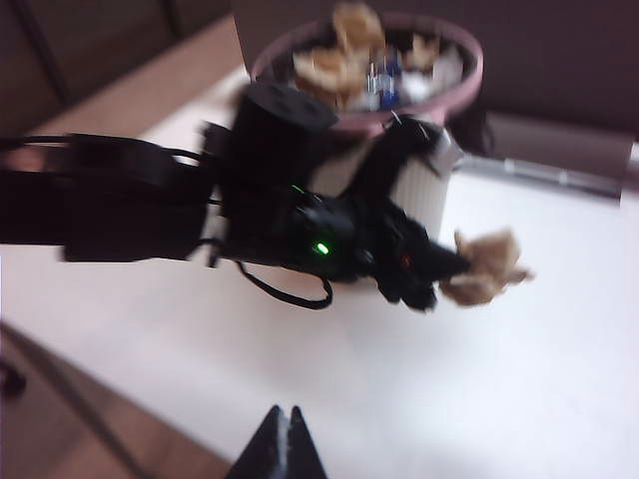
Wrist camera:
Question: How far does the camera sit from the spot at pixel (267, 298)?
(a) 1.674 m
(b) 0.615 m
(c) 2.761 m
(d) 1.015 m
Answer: (b)

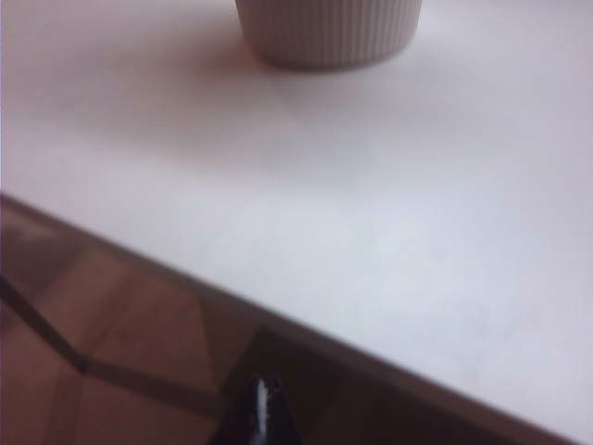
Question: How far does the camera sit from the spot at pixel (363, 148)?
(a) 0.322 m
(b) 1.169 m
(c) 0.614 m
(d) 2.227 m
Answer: (a)

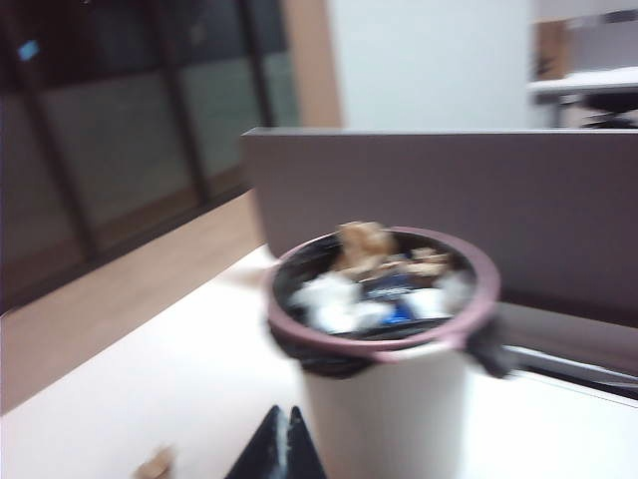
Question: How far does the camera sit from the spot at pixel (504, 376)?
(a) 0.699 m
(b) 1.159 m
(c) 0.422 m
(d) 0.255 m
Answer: (c)

